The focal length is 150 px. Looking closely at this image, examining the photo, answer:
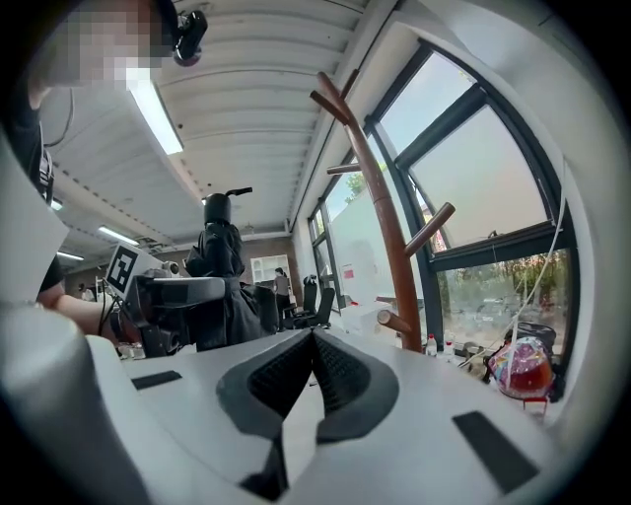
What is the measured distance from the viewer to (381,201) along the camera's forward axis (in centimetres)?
21.6

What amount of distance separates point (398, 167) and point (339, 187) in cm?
120.2

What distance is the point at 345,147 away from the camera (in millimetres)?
1578

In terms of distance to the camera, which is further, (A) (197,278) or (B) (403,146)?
(B) (403,146)

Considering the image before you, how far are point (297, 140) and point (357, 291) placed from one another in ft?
6.40

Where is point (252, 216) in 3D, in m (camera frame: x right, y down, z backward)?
(-1.521, -0.929, -3.428)

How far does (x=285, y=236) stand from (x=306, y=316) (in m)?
2.59

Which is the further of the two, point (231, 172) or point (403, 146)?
point (231, 172)

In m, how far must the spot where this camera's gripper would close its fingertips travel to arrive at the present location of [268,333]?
0.13

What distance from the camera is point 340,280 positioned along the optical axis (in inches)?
96.11

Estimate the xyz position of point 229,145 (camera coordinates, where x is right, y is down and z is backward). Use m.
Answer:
(-1.078, -1.370, -1.473)

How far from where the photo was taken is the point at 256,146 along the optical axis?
1.62 metres

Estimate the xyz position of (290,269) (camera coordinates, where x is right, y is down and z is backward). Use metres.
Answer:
(-0.676, 0.417, -4.008)

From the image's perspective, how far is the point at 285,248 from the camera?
4093 millimetres

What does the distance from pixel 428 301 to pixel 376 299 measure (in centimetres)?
40.3

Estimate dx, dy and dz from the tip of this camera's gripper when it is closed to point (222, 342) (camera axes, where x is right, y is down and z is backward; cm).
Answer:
(-9.7, 4.6, -3.0)

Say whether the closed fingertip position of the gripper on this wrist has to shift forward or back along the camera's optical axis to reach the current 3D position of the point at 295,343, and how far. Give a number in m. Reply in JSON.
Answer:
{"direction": "back", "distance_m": 0.020}

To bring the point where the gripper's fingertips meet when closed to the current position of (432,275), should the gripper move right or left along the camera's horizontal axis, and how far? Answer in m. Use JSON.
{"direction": "right", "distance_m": 0.841}

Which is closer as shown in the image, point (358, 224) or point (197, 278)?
point (197, 278)

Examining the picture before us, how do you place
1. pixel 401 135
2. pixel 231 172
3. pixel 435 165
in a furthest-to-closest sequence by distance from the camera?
1. pixel 231 172
2. pixel 401 135
3. pixel 435 165

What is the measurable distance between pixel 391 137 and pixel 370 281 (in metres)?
1.32

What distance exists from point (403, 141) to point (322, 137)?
3.046 ft

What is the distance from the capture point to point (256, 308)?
0.665 ft

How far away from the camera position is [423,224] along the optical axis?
3.076 ft

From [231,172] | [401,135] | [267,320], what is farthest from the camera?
[231,172]

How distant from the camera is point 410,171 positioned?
3.228 feet

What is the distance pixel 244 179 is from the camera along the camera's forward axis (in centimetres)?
216.1
